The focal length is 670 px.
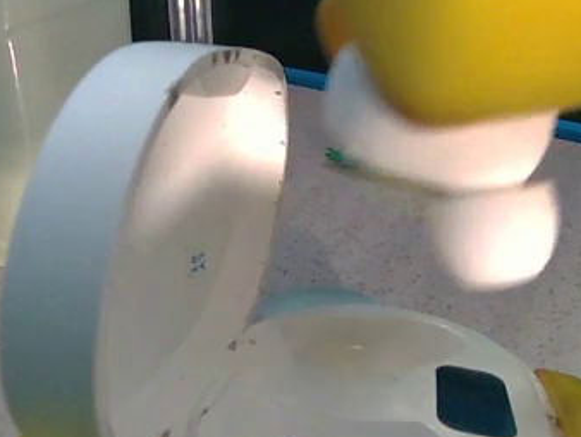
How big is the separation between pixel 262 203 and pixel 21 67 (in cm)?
30.7

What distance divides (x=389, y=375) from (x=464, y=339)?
1.7 centimetres

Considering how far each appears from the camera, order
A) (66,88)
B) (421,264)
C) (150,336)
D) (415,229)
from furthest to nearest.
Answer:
(415,229)
(421,264)
(66,88)
(150,336)

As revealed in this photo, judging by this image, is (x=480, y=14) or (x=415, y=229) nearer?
(x=480, y=14)

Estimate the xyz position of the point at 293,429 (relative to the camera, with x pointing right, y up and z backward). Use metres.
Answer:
(0.000, -0.020, -0.064)

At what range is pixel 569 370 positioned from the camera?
33.6cm

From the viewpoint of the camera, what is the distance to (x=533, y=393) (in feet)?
0.243

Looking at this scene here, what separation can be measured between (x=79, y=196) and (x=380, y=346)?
0.153 ft

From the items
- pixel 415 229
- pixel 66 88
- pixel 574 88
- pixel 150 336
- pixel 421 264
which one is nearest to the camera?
pixel 574 88

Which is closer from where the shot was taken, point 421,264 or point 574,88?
point 574,88

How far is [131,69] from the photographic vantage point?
2.21 inches

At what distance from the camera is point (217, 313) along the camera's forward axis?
0.290 ft

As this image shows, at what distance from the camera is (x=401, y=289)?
401 millimetres

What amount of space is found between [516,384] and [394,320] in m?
0.019

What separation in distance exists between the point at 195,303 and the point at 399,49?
4.5cm

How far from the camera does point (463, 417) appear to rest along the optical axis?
0.219ft

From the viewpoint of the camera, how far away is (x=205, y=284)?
87mm

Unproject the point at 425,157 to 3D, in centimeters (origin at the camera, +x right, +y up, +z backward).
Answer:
(1.3, 0.6, -6.1)

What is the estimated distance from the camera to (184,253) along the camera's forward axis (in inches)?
3.21

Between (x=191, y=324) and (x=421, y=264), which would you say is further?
(x=421, y=264)

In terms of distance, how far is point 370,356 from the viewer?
8.0cm

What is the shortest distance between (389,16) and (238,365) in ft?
0.138

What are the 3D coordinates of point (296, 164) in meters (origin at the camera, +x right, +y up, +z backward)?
(0.006, 0.045, -0.554)
